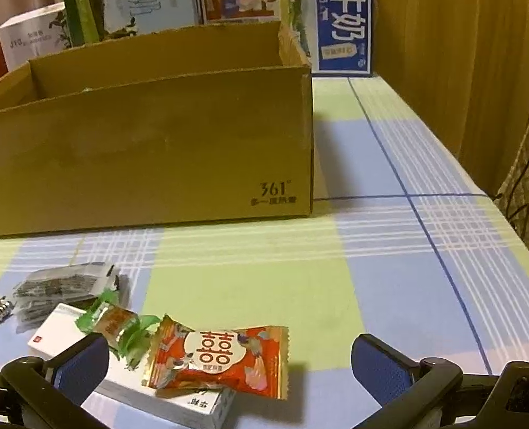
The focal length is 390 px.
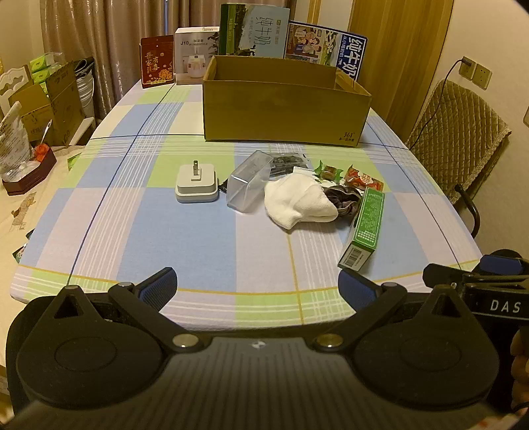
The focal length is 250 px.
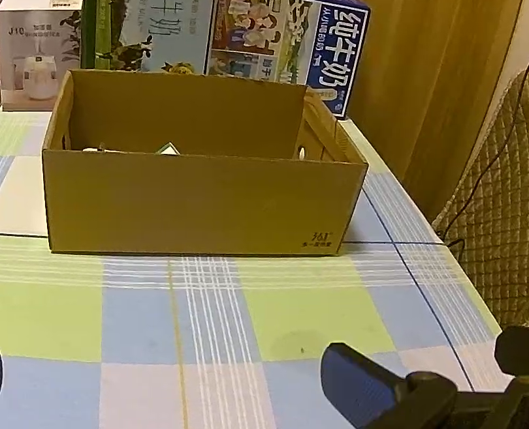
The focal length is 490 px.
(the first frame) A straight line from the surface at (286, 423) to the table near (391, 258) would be 6 inches long.
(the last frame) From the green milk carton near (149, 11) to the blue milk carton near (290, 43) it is 10 inches.
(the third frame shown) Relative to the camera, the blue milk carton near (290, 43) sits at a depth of 32 inches.
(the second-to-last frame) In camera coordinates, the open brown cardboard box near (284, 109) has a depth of 17 inches.
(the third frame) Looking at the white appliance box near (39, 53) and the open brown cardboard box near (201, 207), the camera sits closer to the open brown cardboard box.
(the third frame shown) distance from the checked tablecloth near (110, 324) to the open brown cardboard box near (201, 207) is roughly 6 inches
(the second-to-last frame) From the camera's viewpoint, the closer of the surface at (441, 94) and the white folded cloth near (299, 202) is the white folded cloth near (299, 202).
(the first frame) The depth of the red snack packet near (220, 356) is 7 inches.
